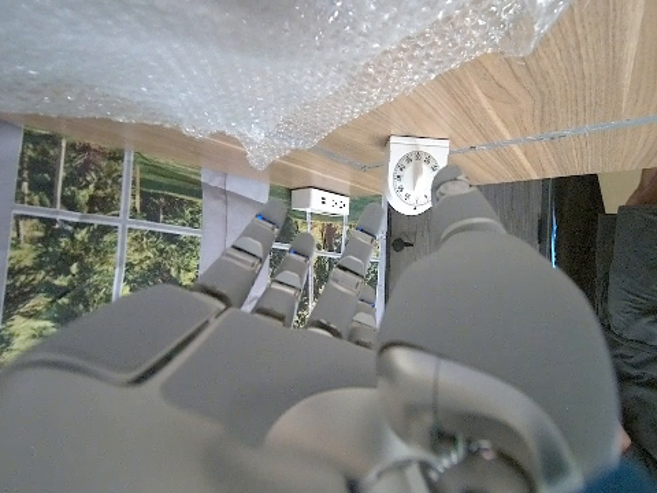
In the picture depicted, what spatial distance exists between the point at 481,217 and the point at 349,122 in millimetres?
288

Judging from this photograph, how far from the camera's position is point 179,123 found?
0.315 meters

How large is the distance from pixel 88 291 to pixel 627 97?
687 millimetres

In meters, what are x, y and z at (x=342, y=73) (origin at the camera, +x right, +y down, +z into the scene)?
(0.013, -0.126, 0.246)

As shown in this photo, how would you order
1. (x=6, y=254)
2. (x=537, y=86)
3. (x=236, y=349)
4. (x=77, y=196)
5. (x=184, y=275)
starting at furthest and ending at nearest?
1. (x=184, y=275)
2. (x=77, y=196)
3. (x=6, y=254)
4. (x=537, y=86)
5. (x=236, y=349)

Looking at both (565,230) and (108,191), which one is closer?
(108,191)

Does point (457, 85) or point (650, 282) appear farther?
point (650, 282)

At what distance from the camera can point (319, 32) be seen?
191mm

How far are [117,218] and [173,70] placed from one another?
36.7 centimetres

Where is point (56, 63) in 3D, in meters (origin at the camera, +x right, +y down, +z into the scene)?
(-0.150, -0.094, 0.194)

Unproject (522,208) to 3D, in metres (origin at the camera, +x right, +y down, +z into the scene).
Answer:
(1.047, -0.187, 1.526)

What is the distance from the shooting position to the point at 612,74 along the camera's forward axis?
8.73 inches

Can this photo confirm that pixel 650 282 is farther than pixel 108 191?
Yes

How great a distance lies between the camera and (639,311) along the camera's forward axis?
2.692 ft

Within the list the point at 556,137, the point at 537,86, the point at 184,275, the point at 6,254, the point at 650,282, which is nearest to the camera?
the point at 537,86

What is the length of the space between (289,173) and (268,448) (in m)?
0.591

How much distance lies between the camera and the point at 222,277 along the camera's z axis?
0.114m

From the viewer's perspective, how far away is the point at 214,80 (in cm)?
24.9

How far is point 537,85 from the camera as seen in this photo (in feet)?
0.805

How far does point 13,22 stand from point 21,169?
407 mm

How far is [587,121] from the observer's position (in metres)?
0.298

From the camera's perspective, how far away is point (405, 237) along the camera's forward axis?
2016mm

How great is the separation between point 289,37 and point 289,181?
0.508 m
